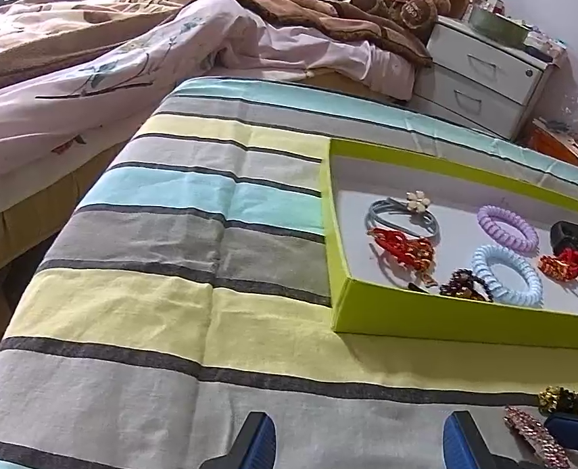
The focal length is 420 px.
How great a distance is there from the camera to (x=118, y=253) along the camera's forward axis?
0.209 meters

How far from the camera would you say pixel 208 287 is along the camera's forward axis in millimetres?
201

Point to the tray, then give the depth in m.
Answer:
(496, 324), 0.190 m

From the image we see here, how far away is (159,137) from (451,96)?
123.0 centimetres

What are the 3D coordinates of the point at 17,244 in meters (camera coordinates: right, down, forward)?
(-0.430, -0.006, 0.556)

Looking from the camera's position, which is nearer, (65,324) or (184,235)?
(65,324)

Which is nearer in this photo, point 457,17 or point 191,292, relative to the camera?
point 191,292

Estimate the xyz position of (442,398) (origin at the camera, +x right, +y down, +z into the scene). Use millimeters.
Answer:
(71, 76, 173)

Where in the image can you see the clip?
[537,439]

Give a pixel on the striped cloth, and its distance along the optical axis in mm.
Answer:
(165,355), 167 mm

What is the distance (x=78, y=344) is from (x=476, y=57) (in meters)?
1.376

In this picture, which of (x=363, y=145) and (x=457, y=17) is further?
(x=457, y=17)

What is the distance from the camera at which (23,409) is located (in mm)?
134

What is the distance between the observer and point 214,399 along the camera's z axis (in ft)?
0.516

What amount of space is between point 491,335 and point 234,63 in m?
0.796

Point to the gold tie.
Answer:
[560, 400]

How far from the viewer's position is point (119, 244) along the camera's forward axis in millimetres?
215

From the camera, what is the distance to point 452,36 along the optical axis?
119.5 cm

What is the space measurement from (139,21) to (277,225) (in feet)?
2.805

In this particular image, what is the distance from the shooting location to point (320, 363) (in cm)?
17.9

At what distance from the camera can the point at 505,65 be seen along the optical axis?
1.124 m
